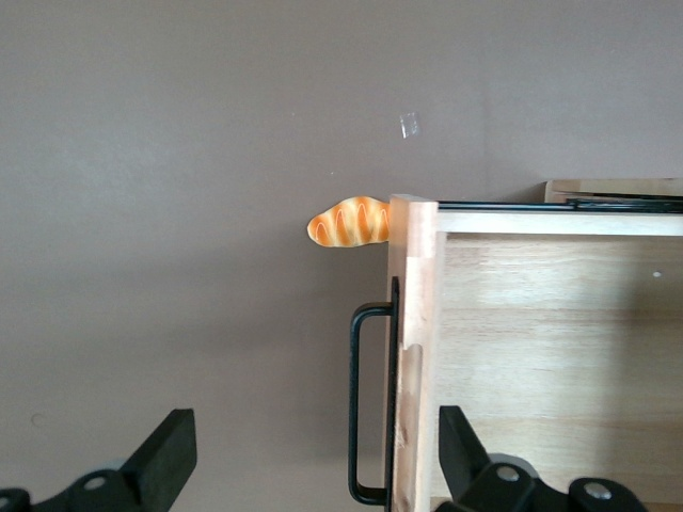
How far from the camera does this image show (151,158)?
0.544 m

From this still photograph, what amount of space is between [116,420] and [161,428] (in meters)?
0.590

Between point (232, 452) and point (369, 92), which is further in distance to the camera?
point (232, 452)

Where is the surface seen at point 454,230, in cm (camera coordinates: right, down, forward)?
(7.3, -2.1, 27.5)

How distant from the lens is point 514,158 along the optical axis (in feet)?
1.768

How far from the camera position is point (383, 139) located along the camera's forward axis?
0.536m

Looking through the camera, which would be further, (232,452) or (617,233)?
(232,452)

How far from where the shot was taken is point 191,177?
0.548m

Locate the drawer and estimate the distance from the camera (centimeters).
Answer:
(556, 342), 36.1 centimeters

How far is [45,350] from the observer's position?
1.956ft

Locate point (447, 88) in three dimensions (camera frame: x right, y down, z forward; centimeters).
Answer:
(13.0, -22.1, 52.3)

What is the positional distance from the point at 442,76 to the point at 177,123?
345 millimetres

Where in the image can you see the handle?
(355, 405)

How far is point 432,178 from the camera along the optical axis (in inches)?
21.45

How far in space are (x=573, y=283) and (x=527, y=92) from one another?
0.962 ft

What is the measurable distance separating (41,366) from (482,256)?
0.634 metres

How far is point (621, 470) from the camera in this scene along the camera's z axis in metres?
0.386

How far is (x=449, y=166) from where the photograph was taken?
542 mm

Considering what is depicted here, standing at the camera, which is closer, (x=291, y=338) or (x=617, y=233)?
(x=617, y=233)
